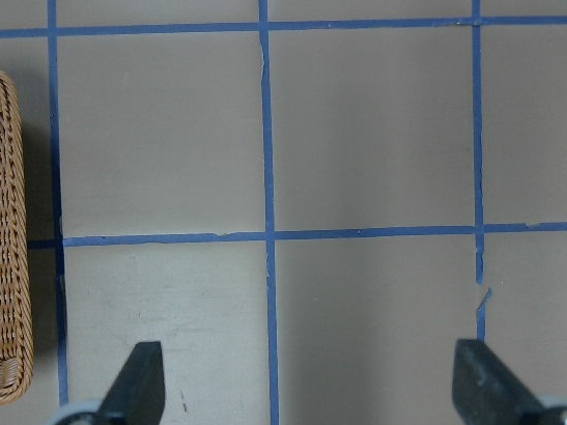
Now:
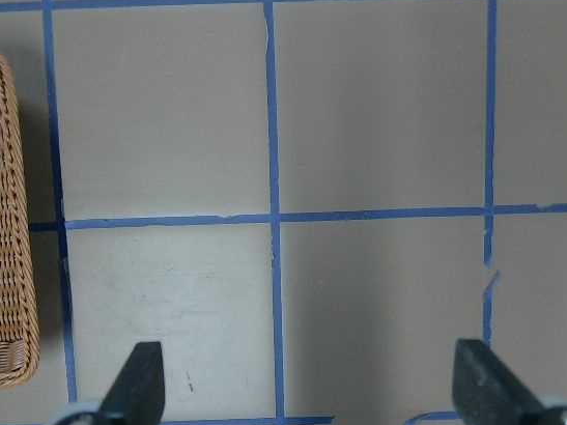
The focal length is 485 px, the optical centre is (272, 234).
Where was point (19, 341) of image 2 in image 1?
[12, 359]
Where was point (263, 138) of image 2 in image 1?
[259, 158]
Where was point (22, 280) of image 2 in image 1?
[18, 294]
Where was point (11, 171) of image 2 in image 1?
[12, 187]
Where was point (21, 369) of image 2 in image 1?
[13, 385]
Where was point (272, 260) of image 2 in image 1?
[267, 278]
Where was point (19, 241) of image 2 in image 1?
[17, 255]
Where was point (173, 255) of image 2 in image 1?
[169, 272]
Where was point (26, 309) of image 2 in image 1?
[21, 324]
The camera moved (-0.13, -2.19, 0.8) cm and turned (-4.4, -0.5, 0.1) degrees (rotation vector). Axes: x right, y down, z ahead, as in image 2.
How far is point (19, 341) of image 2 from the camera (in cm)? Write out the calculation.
In image 1: (12, 359)
Lens distortion: small
Corrected for the turn = (12, 359) rotated by (4.4, 0.5, -0.1) degrees = (22, 320)
Shift in y = 320 - 341 = -21 px
Pixels from centre = 320 - 234 = 86 px
Depth = (focal length · move down - pixels from centre · move ahead) / shift = (485 · (-2.19) - 86 · 0.8) / (-21) = (-1062.15 - 68.8) / (-21) = -1130.95 / (-21) = 53.9 cm
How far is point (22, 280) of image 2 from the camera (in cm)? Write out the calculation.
In image 1: (18, 294)
Lens distortion: small
Corrected for the turn = (18, 294) rotated by (4.4, 0.5, -0.1) degrees = (25, 257)
Shift in y = 257 - 280 = -23 px
Pixels from centre = 257 - 234 = 23 px
Depth = (focal length · move down - pixels from centre · move ahead) / shift = (485 · (-2.19) - 23 · 0.8) / (-23) = (-1062.15 - 18.4) / (-23) = -1080.55 / (-23) = 47.0 cm
